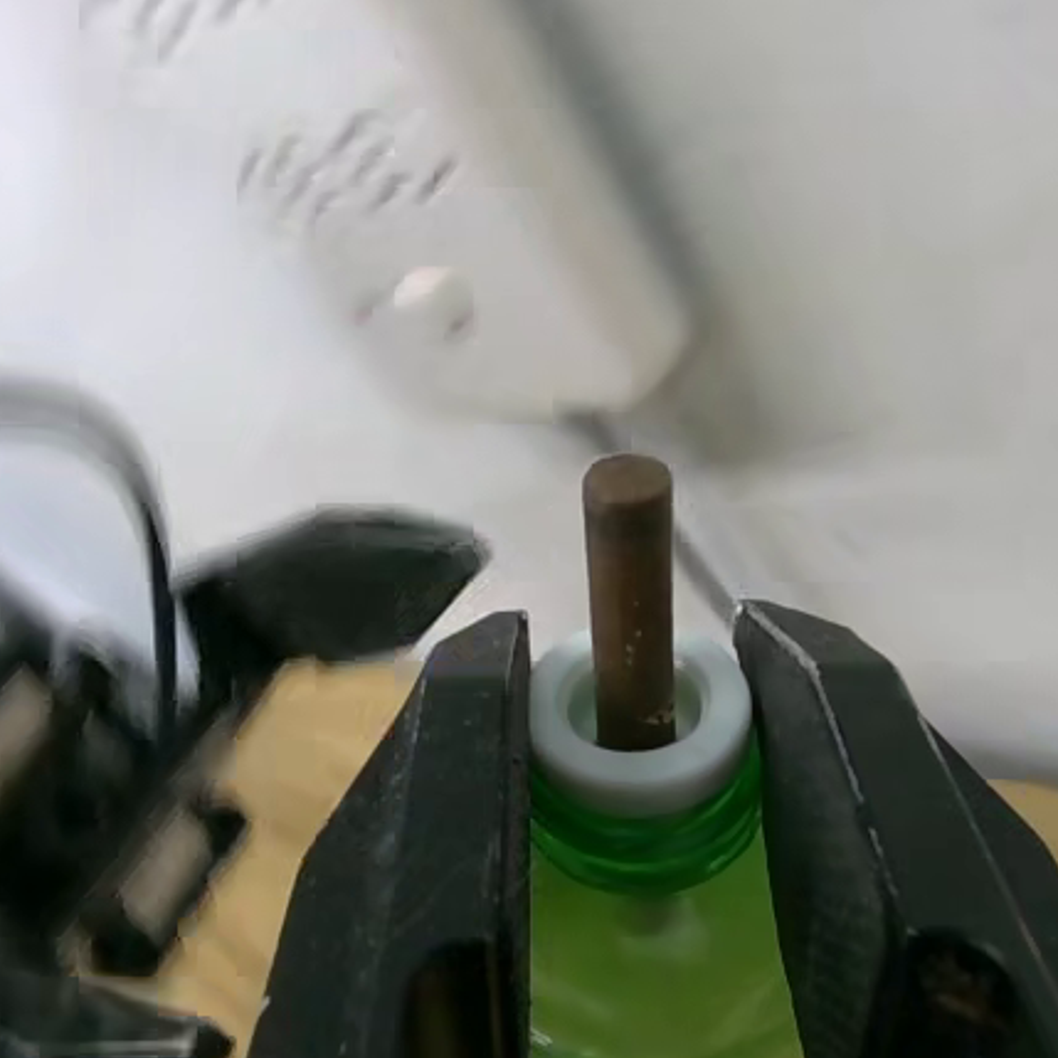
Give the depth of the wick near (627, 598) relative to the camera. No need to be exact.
8 cm

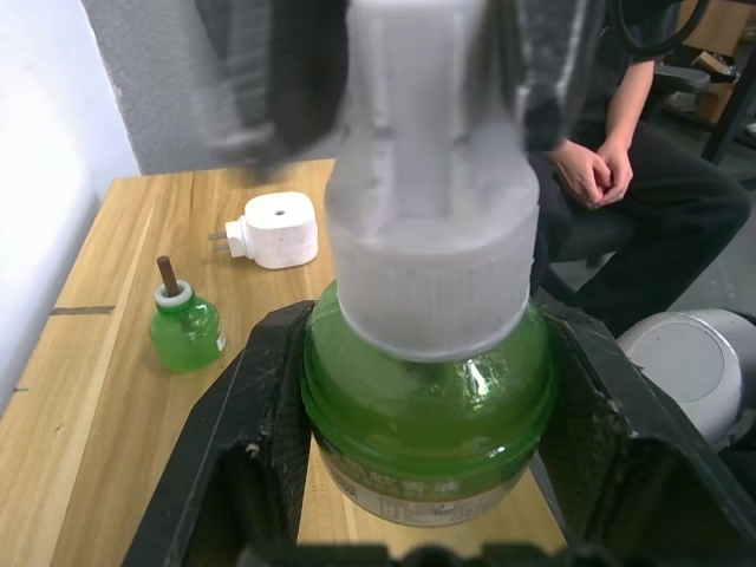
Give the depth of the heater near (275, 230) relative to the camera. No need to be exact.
36 cm

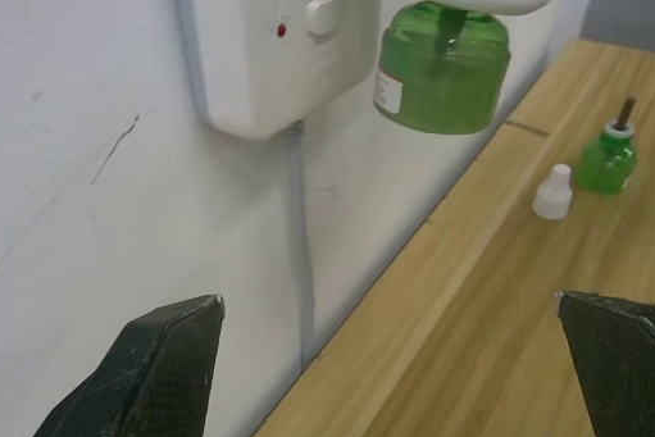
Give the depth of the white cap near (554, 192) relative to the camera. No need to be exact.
40 cm

